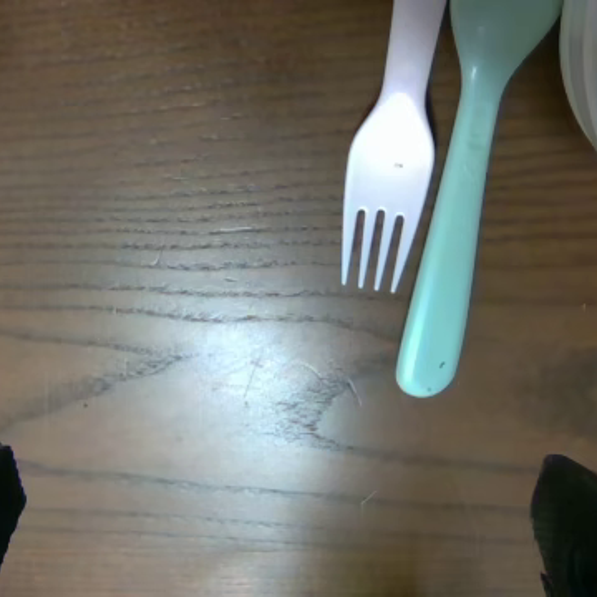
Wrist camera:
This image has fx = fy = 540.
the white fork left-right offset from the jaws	Right 0.036 m.
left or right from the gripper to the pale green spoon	Right.
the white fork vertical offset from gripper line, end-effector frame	Up 0.045 m.
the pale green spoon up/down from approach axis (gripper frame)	Up 0.078 m.
